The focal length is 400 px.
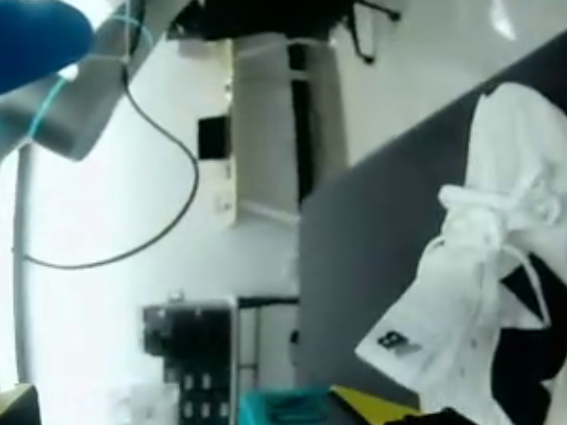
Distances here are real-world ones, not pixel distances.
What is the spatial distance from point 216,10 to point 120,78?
57.80 inches

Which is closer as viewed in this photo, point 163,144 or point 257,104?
point 163,144

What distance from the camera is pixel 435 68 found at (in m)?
1.575

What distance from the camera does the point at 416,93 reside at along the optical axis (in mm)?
1751

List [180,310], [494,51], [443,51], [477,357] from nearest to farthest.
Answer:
1. [477,357]
2. [494,51]
3. [443,51]
4. [180,310]

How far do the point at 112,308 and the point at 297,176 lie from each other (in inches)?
74.38

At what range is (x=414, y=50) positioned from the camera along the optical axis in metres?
1.713

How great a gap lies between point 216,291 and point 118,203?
1061 mm

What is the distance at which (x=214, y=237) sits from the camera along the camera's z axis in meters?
3.101

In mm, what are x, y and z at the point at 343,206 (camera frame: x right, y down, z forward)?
(100, -10, 664)

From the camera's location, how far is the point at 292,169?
134.32 inches

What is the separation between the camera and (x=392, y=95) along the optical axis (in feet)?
6.506

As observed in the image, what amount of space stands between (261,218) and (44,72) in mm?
3003

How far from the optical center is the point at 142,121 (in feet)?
10.100

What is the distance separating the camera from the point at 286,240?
10.543ft

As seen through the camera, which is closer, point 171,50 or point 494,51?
point 494,51

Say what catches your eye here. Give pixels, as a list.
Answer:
- shoe [515,289]

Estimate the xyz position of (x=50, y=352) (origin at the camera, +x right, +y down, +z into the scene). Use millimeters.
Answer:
(-1907, 1175, 2767)
